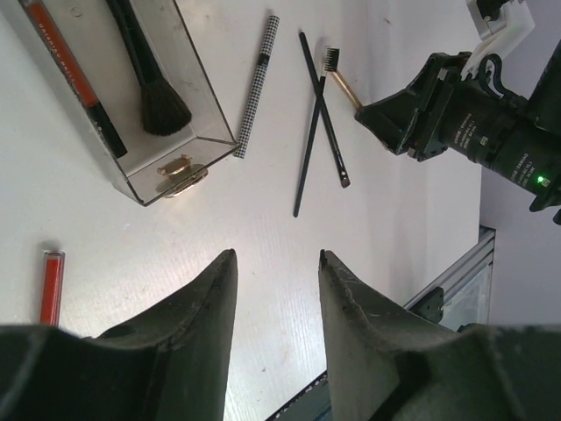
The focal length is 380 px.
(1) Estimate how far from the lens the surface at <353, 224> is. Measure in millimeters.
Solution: ~473 millimeters
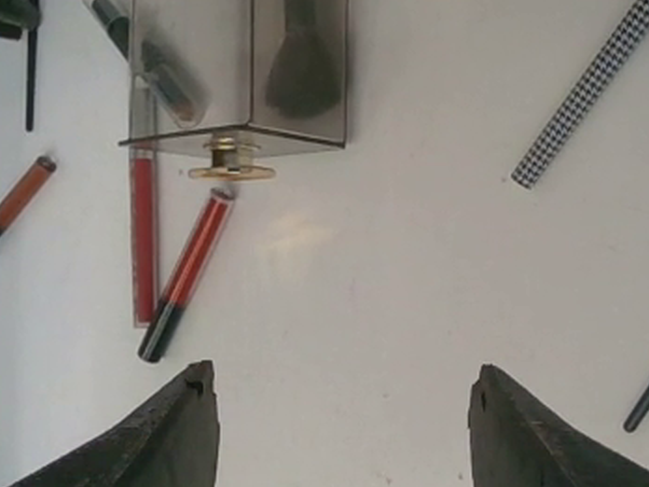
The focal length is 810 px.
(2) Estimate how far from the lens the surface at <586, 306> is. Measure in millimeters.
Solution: ~291 millimeters
